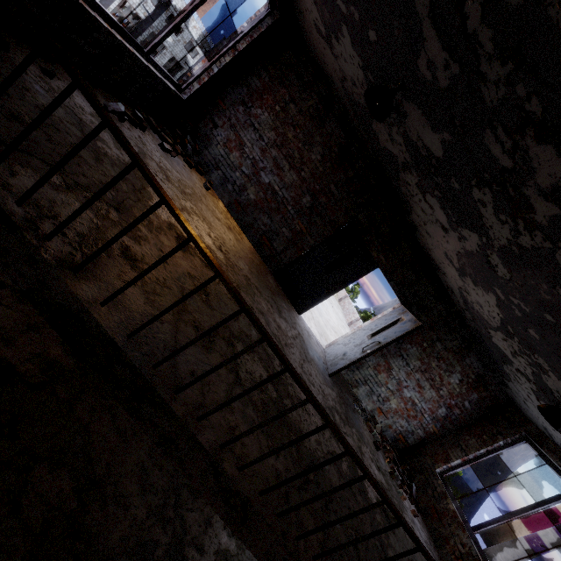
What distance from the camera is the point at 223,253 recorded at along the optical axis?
4516 millimetres

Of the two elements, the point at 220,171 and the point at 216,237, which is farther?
the point at 220,171

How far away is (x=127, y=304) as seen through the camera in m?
2.06

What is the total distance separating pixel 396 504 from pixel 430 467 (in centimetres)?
271

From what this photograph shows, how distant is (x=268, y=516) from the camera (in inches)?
82.4

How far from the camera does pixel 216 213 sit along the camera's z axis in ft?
18.0

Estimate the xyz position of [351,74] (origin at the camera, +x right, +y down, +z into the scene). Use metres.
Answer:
(1.13, -3.24, 4.42)

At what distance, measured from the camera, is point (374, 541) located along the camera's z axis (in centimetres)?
342

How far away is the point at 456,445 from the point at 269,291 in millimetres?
6302

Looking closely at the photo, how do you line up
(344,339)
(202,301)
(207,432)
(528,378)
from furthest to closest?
(344,339) > (528,378) > (202,301) > (207,432)

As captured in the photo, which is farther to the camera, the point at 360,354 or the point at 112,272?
the point at 360,354

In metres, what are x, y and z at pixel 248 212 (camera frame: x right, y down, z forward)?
(-0.74, -1.56, 6.45)

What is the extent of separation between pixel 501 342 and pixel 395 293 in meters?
2.16

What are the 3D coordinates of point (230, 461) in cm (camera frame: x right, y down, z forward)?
(-37, 134, 208)

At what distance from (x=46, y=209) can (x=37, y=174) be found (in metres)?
0.33

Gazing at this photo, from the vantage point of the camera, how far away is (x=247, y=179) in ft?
20.6

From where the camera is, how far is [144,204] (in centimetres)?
315

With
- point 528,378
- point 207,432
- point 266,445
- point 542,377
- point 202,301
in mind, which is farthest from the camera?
point 528,378

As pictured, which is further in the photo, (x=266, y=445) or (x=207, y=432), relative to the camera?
(x=266, y=445)

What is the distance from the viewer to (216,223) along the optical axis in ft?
17.0

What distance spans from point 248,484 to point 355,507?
2.23 meters

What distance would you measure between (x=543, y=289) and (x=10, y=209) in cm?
489

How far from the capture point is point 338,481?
3.48 metres
